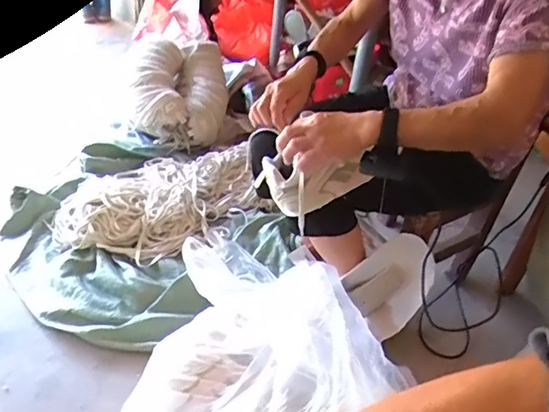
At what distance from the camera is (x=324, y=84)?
1.403 metres

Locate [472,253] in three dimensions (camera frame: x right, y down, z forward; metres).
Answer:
(0.343, 0.082, 0.924)

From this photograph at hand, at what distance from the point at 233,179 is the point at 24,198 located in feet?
1.532

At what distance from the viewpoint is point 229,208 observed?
1.206 metres

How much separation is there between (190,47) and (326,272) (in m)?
0.910

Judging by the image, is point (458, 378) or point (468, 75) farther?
point (468, 75)

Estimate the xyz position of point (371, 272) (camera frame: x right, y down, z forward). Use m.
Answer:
(0.161, 0.110, 0.883)

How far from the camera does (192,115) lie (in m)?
1.348

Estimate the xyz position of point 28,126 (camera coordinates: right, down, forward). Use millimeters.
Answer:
(-697, -224, 1506)

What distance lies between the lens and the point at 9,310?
1.021m

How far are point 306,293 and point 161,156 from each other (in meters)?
0.725

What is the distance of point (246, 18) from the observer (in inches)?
68.48

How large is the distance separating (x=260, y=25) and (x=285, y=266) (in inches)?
37.68

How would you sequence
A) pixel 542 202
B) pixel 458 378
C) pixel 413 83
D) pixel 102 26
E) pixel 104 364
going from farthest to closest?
pixel 102 26 → pixel 104 364 → pixel 413 83 → pixel 542 202 → pixel 458 378

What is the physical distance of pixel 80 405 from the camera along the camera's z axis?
87.2 cm

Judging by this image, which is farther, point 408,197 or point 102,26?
point 102,26

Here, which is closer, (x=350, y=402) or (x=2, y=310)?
(x=350, y=402)

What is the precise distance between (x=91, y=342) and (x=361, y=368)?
0.520 metres

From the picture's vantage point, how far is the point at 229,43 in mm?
1767

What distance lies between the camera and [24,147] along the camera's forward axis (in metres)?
1.430

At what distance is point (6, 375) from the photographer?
2.990 feet

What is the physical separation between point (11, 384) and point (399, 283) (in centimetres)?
67.3

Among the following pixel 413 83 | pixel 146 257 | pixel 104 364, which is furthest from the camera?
pixel 146 257
